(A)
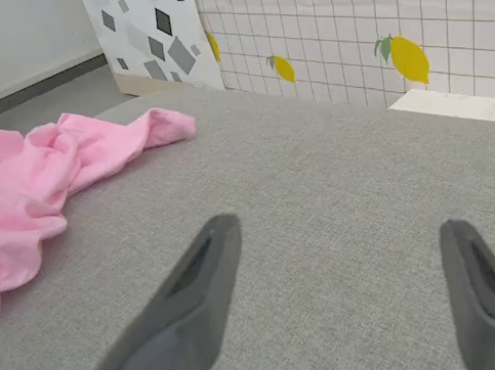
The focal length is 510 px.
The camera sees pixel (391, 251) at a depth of 10.8 in.
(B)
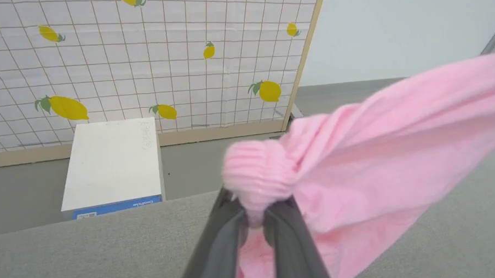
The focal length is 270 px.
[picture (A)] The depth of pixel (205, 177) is 15.8 in.
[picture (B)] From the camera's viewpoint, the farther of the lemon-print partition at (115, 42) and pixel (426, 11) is pixel (426, 11).
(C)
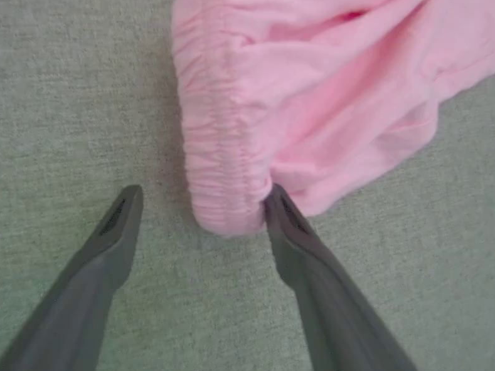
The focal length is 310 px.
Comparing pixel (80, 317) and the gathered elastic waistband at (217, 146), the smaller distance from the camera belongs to pixel (80, 317).
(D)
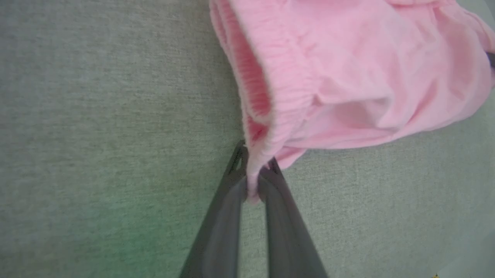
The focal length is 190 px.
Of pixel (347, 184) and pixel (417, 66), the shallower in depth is pixel (347, 184).
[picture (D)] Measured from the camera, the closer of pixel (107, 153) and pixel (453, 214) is pixel (107, 153).
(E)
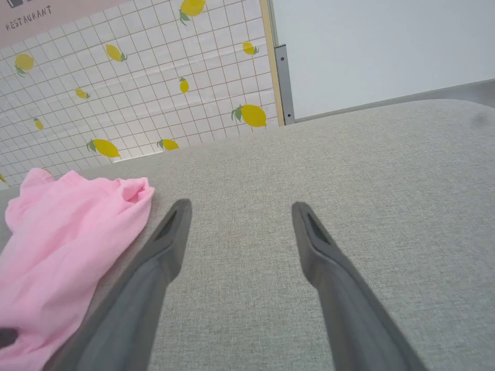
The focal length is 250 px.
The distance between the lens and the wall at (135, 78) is 32.0 in.
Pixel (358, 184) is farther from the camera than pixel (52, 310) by 3.2 in.
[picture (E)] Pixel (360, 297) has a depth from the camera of 2.7 in.
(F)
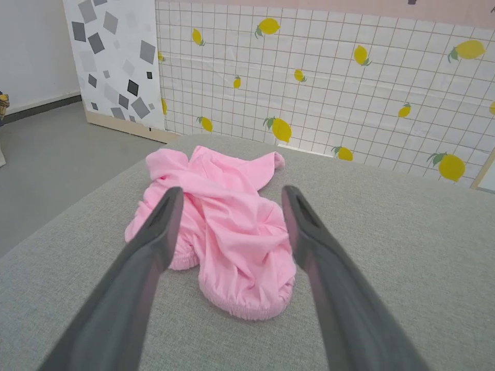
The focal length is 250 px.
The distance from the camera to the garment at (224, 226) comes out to 9.4 in.
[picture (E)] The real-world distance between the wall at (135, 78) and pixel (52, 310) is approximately 32.0 in.
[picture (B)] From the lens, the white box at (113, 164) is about 27.2 in away.
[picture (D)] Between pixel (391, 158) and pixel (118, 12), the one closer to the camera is pixel (118, 12).
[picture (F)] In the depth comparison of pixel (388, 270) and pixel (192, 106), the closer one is pixel (388, 270).
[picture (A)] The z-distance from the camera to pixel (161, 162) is 17.5 in.
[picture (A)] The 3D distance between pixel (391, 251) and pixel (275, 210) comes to 3.6 in.
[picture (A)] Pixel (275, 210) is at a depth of 13.3 in.
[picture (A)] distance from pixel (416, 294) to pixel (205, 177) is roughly 8.1 in
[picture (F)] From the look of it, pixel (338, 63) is 33.2 in from the camera.
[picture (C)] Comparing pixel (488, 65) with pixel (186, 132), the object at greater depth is pixel (488, 65).
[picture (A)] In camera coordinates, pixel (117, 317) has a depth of 11.6 in.
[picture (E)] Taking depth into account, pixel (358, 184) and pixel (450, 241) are 3.4 in apart.
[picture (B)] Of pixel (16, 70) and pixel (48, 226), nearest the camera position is pixel (48, 226).
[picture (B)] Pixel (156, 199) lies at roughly 25.2 in from the camera.
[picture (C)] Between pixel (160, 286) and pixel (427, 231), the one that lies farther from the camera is pixel (427, 231).
